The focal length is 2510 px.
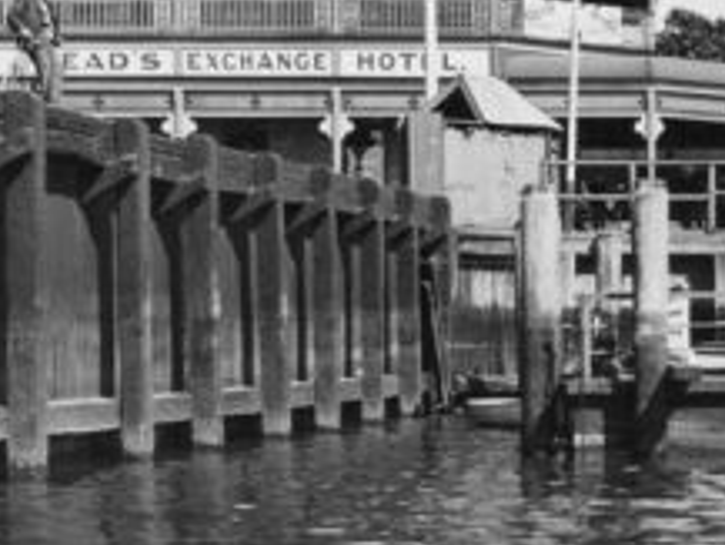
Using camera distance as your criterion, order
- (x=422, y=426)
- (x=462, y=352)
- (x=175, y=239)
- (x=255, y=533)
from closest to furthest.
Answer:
1. (x=255, y=533)
2. (x=175, y=239)
3. (x=422, y=426)
4. (x=462, y=352)

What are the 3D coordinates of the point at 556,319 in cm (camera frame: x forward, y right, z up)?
(2752, 212, -51)

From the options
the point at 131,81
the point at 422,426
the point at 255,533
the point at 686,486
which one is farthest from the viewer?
the point at 131,81

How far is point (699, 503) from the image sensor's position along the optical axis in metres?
22.0

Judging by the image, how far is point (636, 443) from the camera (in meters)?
26.9

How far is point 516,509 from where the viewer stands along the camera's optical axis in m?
21.7

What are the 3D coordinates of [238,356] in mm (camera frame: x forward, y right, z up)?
(30921, -1497, -1021)

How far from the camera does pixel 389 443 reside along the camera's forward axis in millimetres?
30858

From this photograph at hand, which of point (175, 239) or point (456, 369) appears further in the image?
point (456, 369)

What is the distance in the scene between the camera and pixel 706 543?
18642 mm

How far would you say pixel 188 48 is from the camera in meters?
56.1

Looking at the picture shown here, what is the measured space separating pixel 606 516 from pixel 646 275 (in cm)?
575

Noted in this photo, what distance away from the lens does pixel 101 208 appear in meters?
26.3

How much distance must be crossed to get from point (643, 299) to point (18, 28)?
778 cm

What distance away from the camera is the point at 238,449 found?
28.8m

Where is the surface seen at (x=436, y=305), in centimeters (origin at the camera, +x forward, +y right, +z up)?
(3996, 117, -53)

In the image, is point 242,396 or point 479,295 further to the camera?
point 479,295

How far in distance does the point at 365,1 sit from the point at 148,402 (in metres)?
31.2

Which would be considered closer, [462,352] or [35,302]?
[35,302]

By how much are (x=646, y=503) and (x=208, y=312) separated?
302 inches

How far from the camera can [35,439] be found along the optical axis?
22.9 metres

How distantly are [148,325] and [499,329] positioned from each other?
53.2ft

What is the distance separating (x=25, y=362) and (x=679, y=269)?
71.2 ft
